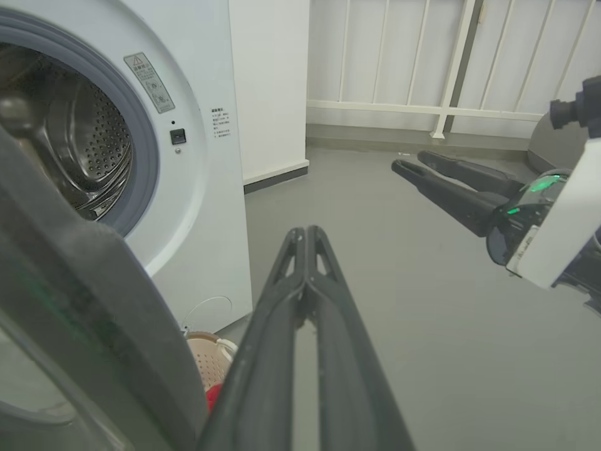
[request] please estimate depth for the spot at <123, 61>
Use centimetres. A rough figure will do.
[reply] Around 39 centimetres.
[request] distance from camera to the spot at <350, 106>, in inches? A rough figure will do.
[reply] Approximately 74 inches.
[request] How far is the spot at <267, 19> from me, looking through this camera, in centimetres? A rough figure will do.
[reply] Maybe 103 centimetres.
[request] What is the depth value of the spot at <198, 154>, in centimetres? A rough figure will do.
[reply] Approximately 50 centimetres.
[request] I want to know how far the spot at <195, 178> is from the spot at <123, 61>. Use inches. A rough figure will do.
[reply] Just about 8 inches.
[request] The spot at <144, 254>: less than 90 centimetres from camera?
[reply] Yes
